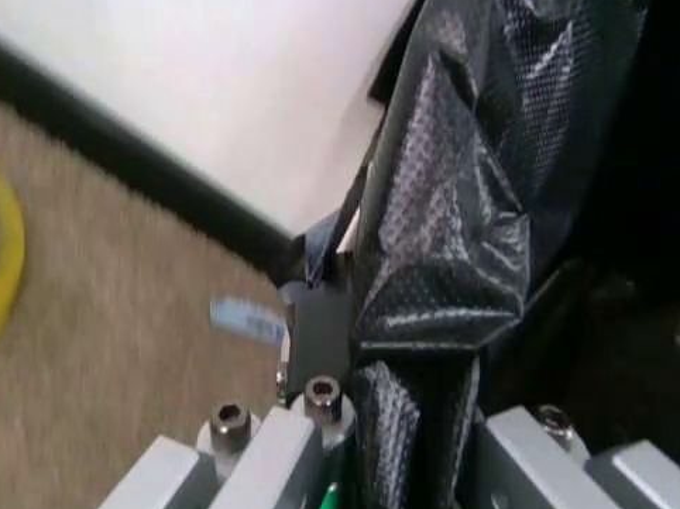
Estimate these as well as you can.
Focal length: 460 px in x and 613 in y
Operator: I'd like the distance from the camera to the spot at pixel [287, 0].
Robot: 329 millimeters
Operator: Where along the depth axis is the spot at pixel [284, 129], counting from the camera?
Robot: 393 millimeters
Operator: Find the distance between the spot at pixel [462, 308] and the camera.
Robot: 90 millimeters
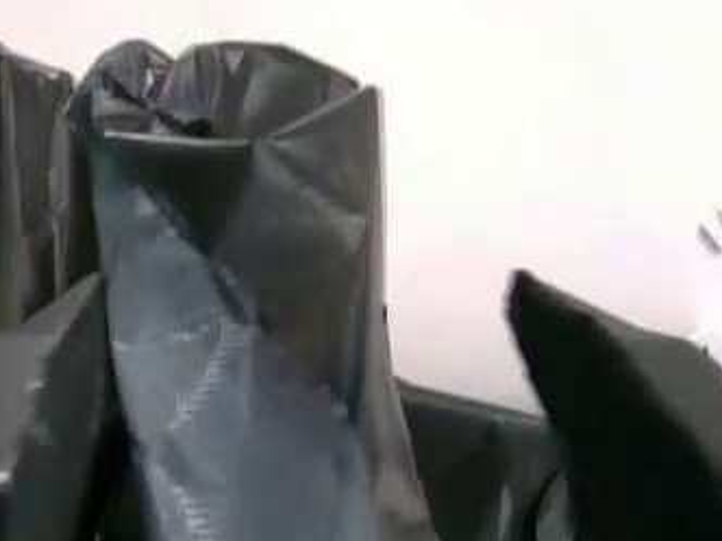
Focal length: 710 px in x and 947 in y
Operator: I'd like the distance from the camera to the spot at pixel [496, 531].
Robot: 409 millimeters
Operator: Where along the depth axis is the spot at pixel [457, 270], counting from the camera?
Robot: 468 millimeters
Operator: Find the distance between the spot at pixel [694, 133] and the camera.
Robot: 468 millimeters
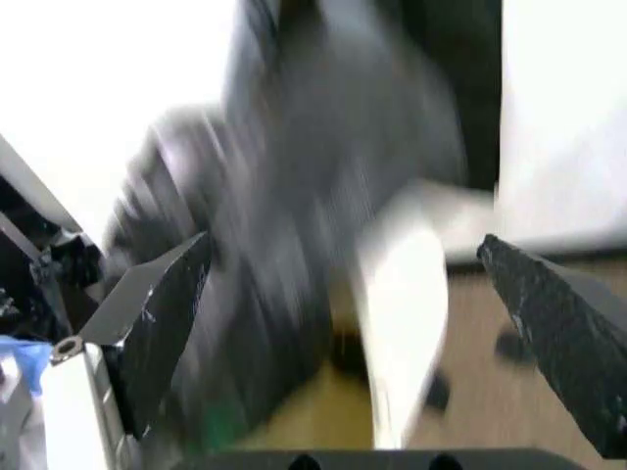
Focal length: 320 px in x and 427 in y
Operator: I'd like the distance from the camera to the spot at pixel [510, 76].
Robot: 425 millimeters
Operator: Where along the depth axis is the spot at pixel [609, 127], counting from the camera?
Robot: 438 millimeters
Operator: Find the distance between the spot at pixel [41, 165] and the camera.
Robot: 677 millimeters
